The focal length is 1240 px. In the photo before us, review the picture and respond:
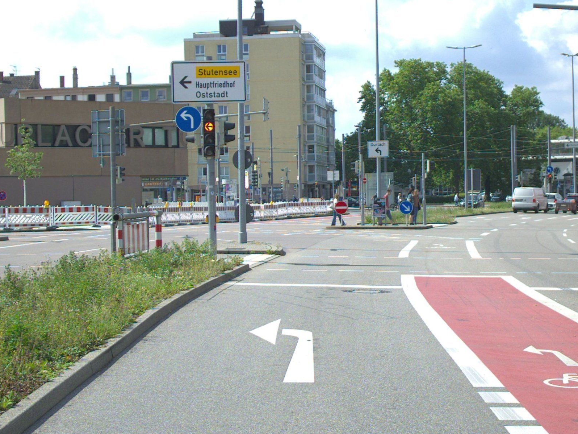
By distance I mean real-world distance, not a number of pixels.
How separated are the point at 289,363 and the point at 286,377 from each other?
86 cm

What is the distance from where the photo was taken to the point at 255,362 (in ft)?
36.8

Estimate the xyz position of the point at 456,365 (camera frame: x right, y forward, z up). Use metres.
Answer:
(1.50, 11.14, -1.32)

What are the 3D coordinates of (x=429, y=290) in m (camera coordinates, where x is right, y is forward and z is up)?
(2.25, 19.84, -1.18)

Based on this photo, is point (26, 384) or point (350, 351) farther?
point (350, 351)

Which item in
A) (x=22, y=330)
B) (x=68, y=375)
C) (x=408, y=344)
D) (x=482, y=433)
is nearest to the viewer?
(x=482, y=433)

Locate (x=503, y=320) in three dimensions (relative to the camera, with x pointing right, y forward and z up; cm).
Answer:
(264, 1532, -126)

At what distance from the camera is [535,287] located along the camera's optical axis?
803 inches

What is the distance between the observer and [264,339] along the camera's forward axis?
12.9m

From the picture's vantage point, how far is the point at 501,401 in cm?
920

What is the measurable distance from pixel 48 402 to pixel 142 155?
71.6 meters

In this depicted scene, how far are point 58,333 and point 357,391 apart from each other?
9.19 feet

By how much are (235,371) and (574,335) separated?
4716 millimetres

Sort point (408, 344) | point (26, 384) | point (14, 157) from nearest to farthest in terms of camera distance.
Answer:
point (26, 384) < point (408, 344) < point (14, 157)

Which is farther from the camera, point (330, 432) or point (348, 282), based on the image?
point (348, 282)

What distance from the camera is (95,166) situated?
3043 inches

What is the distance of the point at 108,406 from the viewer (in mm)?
8847

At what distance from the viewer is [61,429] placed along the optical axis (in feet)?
26.3

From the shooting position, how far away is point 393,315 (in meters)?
15.7

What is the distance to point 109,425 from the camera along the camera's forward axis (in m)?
8.12

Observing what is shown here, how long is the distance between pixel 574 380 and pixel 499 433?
8.00 feet

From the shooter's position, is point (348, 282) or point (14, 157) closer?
point (348, 282)

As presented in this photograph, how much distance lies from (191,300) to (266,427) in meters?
8.53
